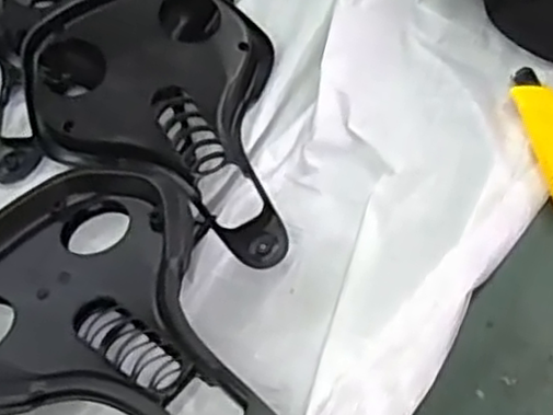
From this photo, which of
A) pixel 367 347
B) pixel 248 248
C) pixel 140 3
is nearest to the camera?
pixel 367 347

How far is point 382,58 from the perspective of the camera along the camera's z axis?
0.57m

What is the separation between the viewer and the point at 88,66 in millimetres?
595

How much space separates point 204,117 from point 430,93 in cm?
16.9

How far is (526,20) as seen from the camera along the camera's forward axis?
0.55m

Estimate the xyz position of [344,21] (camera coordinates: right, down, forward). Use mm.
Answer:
(52, -141, 565)

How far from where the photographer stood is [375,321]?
0.46 m

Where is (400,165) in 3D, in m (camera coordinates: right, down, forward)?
(0.090, -0.030, 0.536)

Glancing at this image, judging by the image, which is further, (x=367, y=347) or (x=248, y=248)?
(x=248, y=248)

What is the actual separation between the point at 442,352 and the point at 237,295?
14.7cm

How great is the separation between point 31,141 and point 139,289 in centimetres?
16.8

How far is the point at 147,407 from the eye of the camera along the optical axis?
42.9 cm

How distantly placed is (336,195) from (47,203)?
0.625 feet

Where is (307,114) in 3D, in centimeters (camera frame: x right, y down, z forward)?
(2.4, -6.8, 55.3)

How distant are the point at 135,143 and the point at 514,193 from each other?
264mm

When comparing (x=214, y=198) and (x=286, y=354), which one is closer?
(x=286, y=354)

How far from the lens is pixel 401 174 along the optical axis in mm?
529

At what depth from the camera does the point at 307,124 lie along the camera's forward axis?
0.55m

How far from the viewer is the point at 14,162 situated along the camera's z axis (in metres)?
0.58

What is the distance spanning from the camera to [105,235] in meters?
0.53

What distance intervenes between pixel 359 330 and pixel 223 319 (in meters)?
0.09

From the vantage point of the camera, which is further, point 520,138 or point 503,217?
point 520,138

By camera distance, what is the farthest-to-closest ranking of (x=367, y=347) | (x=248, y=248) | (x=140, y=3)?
(x=140, y=3)
(x=248, y=248)
(x=367, y=347)
